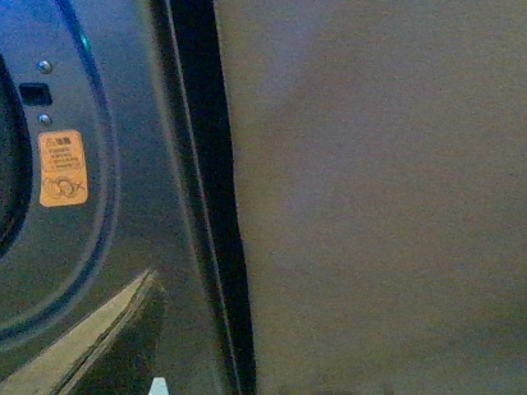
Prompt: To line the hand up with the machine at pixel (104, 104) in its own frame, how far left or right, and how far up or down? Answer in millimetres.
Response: 147 left / 61 down

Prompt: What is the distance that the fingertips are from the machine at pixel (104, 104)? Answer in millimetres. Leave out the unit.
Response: 272

